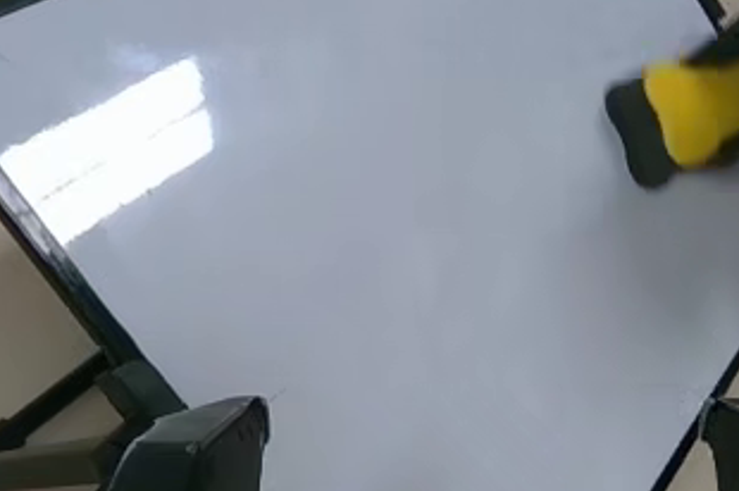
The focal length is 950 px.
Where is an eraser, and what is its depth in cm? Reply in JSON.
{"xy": [697, 115], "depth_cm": 29.9}
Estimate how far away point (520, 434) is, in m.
0.244
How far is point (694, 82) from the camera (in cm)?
30.1
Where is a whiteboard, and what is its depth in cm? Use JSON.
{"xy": [368, 251], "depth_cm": 22.8}
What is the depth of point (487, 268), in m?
0.251
